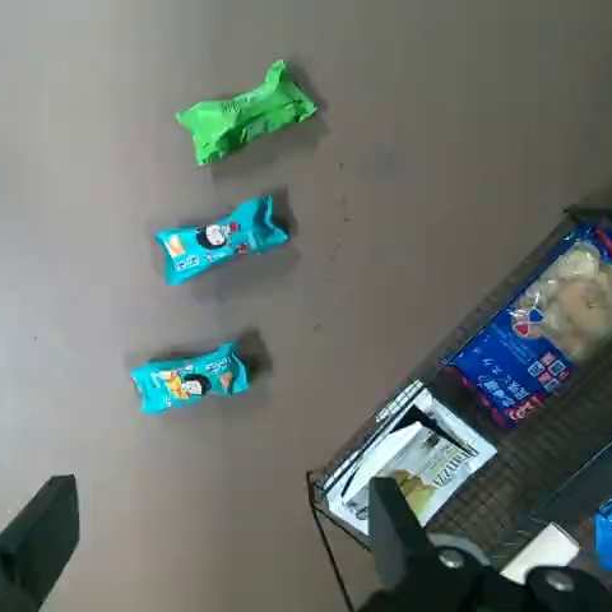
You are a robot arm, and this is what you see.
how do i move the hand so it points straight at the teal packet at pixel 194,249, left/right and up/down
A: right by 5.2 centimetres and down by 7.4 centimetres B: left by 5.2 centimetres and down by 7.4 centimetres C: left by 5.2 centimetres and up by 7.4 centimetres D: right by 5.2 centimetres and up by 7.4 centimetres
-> C: left by 5.2 centimetres and up by 7.4 centimetres
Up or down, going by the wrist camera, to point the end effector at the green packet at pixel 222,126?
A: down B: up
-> B: up
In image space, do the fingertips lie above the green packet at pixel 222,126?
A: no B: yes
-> A: no
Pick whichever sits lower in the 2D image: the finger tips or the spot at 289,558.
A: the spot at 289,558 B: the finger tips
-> A: the spot at 289,558
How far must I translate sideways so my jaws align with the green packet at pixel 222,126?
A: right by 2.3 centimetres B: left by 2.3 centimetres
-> B: left by 2.3 centimetres
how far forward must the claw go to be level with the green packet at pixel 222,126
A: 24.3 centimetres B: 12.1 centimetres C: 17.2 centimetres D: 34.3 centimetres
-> D: 34.3 centimetres
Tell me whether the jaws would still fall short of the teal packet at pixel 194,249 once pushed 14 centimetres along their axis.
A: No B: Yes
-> B: Yes
